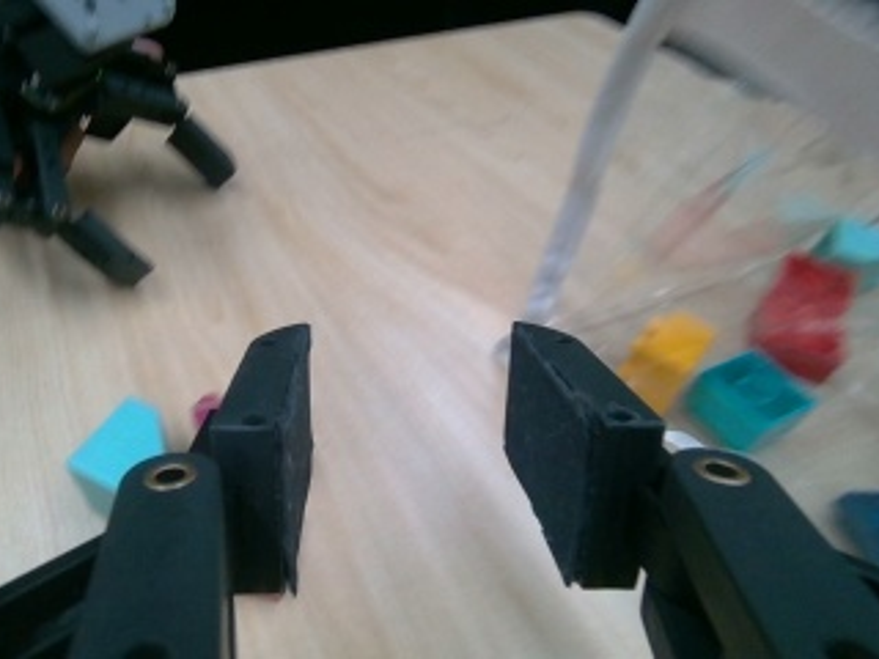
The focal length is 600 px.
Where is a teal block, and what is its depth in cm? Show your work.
Location: (124, 440)
Endpoints: (85, 486), (155, 413)
Apparent span = √((155 - 85)² + (486 - 413)²) = 101 px
True span ≈ 3.2 cm
Depth = focal length · true span / apparent span = 600 · 3.2 / 101 = 19.0 cm
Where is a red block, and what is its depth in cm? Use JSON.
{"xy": [797, 319], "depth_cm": 27.3}
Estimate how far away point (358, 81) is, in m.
0.474
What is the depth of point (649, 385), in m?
0.245
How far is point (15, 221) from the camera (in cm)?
25.8
